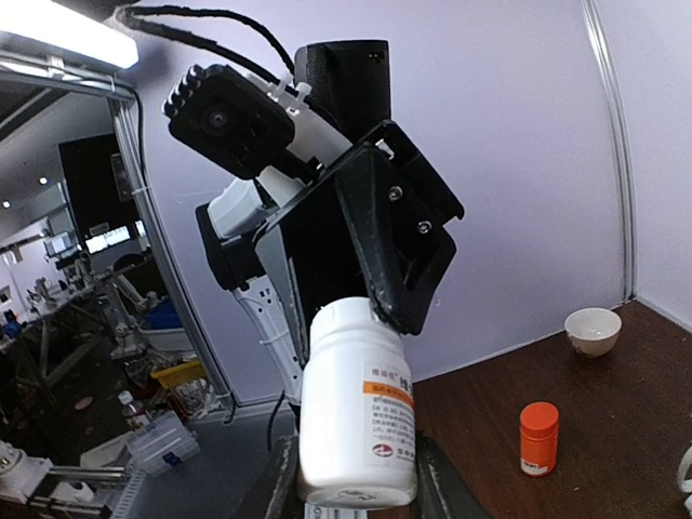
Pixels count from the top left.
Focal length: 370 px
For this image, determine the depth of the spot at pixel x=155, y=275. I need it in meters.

approx. 1.201 m

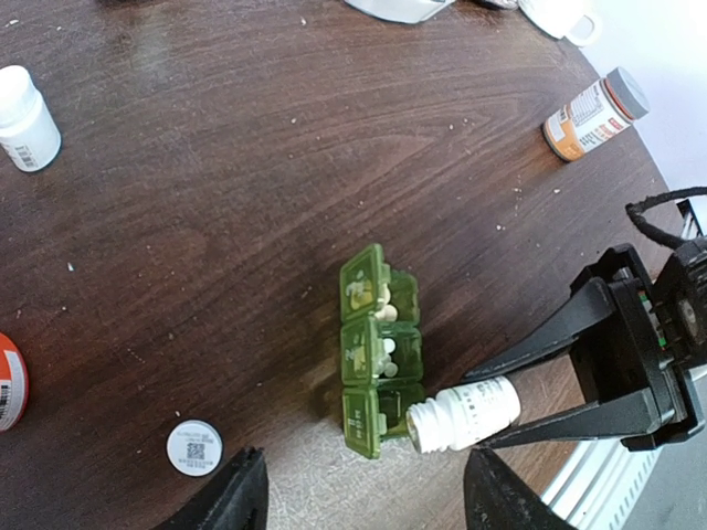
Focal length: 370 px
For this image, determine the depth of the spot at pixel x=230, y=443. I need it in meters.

approx. 0.162 m

